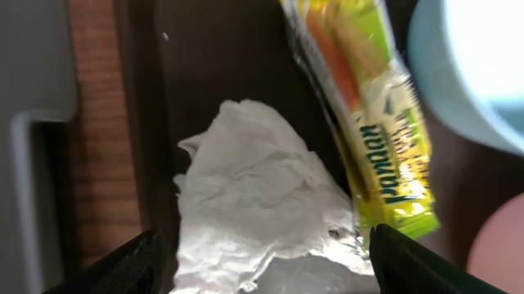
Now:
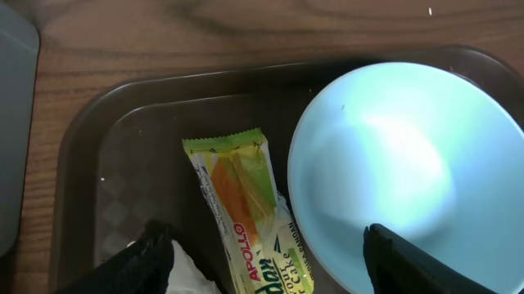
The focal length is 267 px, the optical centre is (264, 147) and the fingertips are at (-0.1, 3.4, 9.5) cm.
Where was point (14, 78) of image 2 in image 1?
out of view
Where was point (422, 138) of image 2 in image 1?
out of view
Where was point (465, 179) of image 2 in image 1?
out of view
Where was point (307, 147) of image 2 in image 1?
out of view
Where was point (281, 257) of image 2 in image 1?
[392, 121]
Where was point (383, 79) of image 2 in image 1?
out of view
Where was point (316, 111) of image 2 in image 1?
out of view
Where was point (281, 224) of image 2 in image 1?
[395, 81]
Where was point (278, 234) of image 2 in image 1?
[390, 95]
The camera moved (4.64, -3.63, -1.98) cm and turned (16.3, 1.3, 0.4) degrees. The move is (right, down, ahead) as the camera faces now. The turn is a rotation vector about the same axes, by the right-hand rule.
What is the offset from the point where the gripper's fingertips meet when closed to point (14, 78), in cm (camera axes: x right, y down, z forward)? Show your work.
Match in image 1: out of view, so can't triangulate
Depth by eye ≈ 17.0 cm
Right of the camera ≈ -16.1 cm
Down from the camera ≈ -4.5 cm
Offset = (right, down, depth) − fingertips = (-16.1, -4.5, 17.0) − (-0.1, 3.4, 9.5) = (-16.0, -7.9, 7.5) cm
If I closed now, would that point be between the fingertips? no
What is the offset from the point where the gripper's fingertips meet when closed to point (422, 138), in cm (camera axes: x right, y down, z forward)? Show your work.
Match in image 1: out of view, so can't triangulate
Depth by eye ≈ 16.6 cm
Right of the camera ≈ 10.0 cm
Down from the camera ≈ -0.6 cm
Offset = (right, down, depth) − fingertips = (10.0, -0.6, 16.6) − (-0.1, 3.4, 9.5) = (10.1, -4.0, 7.1) cm
If I closed now, would that point be between the fingertips? no
